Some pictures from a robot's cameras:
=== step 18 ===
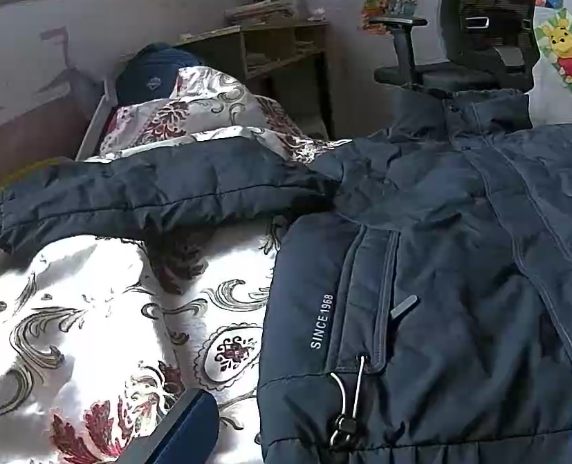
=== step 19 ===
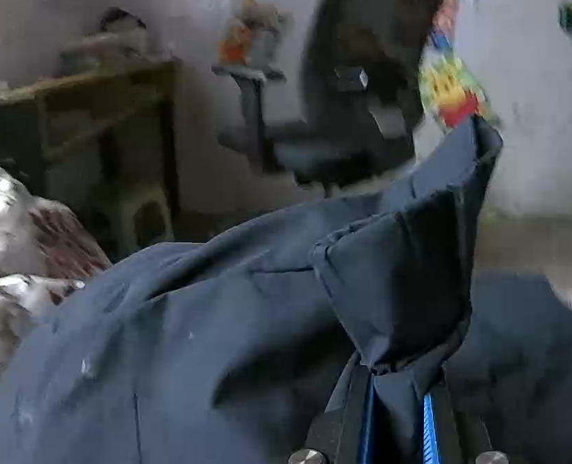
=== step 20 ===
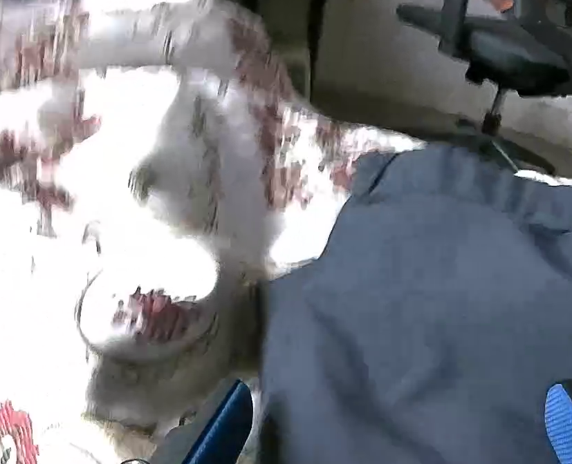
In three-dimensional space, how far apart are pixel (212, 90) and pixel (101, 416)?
~12.3 in

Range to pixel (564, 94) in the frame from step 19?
~64.3 in

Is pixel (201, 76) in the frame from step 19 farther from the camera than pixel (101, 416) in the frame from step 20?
yes

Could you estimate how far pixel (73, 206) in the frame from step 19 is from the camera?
~60.7 in

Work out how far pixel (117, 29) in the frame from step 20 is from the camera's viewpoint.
~14.6 in

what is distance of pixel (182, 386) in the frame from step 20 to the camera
~7.0 in

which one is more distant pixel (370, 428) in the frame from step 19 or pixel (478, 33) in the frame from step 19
pixel (478, 33) in the frame from step 19

